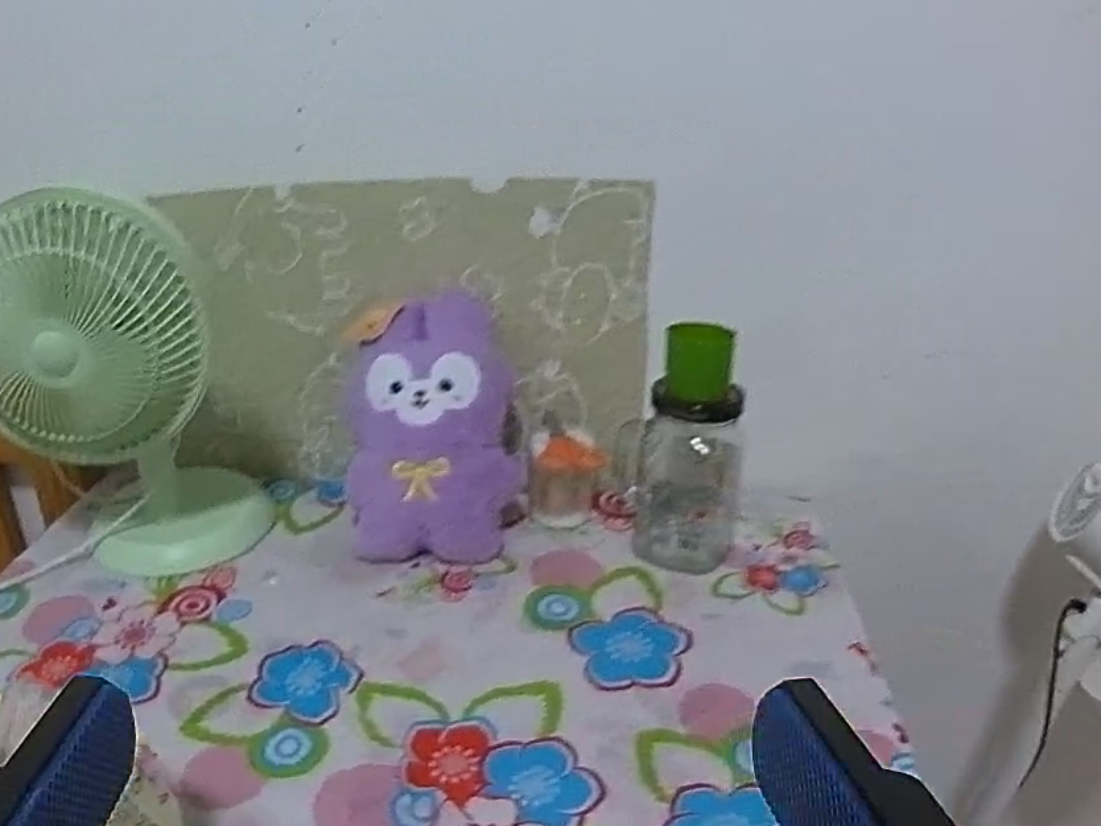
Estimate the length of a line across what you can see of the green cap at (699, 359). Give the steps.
Actual size ≈ 5.8 cm
Endpoints: (697, 403), (701, 323)
Apparent size = √((701 - 697)² + (403 - 323)²) = 80 px
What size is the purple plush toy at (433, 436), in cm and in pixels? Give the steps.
Actual size ≈ 21.8 cm
Endpoints: (433, 296), (433, 553)
Apparent size = 553 - 296 = 257 px
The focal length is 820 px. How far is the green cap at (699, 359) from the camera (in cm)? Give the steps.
Distance from the camera = focal length × actual size / apparent size = 820 × 5.8 / 80 = 59.5 cm
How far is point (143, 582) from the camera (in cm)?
63.8
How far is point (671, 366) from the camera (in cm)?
57.5
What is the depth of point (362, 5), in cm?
60.5
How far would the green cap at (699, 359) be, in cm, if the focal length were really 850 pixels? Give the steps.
Distance from the camera = focal length × actual size / apparent size = 850 × 5.8 / 80 = 61.6 cm
